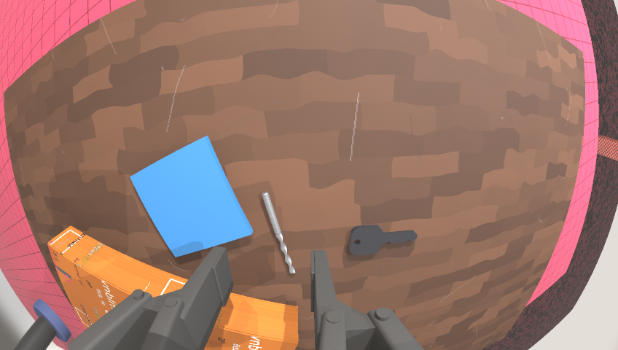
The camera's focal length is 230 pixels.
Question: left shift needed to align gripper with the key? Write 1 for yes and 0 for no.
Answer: 0

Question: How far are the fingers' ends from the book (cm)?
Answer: 11.3

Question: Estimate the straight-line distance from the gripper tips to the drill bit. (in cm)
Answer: 2.6

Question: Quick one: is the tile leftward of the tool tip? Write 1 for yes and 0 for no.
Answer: 1

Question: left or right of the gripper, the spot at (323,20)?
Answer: right

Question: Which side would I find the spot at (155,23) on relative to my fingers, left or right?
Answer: left

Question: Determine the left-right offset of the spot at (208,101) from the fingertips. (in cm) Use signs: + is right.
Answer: -3.2

